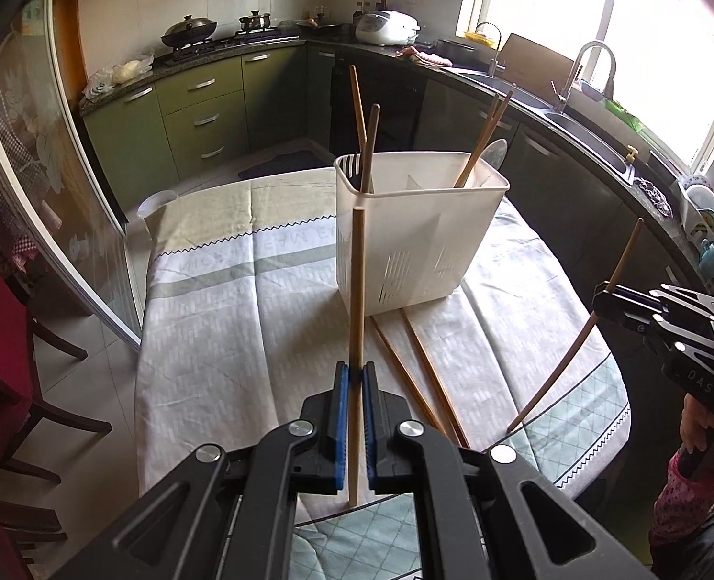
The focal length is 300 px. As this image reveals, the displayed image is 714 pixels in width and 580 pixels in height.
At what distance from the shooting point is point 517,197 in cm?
87.7

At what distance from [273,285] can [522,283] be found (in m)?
0.333

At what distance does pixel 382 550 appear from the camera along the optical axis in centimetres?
18.3

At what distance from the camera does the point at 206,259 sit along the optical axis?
345mm

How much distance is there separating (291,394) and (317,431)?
19.8 cm

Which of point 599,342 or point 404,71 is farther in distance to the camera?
point 404,71

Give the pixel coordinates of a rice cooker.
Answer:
(386,27)

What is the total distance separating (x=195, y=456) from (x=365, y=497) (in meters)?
0.212

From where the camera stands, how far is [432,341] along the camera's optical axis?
0.309 metres

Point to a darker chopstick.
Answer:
(562, 367)

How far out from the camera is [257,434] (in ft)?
0.775

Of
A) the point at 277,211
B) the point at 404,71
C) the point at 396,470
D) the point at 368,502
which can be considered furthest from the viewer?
the point at 404,71

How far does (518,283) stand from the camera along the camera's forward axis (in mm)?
370

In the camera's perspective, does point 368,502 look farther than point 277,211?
No

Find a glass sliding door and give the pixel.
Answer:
(69,201)

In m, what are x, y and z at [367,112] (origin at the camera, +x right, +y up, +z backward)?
(0.052, 0.857, -1.237)

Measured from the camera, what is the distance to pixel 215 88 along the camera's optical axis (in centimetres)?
114.7

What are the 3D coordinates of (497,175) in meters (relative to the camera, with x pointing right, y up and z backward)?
(0.126, 0.104, -0.230)

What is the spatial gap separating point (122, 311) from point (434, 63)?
5.003ft

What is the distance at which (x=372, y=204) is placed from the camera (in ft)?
0.629

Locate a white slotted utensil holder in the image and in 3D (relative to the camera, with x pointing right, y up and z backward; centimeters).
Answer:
(418,235), at (4.9, 4.4, -23.3)
